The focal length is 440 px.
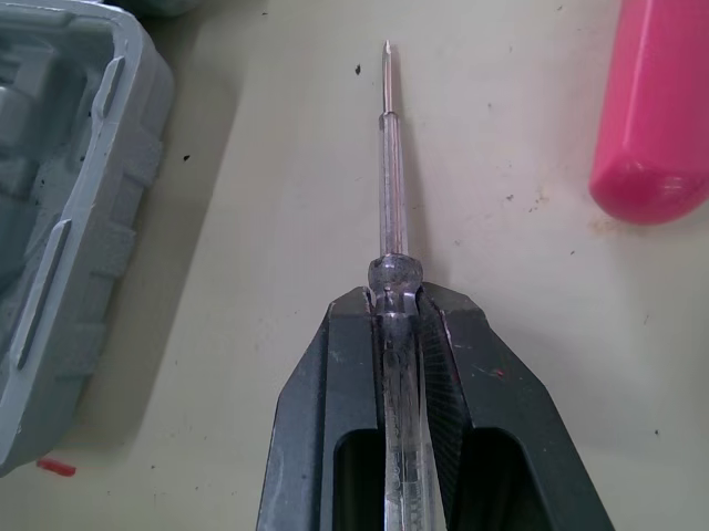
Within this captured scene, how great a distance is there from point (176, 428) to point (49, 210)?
0.073 m

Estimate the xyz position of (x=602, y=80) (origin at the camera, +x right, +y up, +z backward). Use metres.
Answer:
(0.059, 0.045, -0.103)

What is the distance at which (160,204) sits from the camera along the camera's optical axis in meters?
0.120

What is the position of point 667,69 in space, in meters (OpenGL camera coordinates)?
(0.061, 0.039, -0.084)

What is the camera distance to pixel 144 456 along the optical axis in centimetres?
11.0

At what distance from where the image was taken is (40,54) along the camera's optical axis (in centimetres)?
11.9

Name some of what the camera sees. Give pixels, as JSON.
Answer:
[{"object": "thin clear screwdriver", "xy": [391, 177]}]

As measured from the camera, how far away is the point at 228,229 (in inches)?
4.58

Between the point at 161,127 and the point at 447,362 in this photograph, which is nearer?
the point at 447,362

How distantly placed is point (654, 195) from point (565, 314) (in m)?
0.030

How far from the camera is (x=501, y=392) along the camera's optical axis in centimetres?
6.4

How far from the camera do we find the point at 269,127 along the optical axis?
0.392ft

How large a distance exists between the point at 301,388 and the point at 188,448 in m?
0.060

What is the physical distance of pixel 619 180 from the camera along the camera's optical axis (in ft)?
0.287

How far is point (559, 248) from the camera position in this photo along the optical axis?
0.325 feet

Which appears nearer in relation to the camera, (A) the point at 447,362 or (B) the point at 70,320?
(A) the point at 447,362

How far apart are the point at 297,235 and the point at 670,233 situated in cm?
8.6
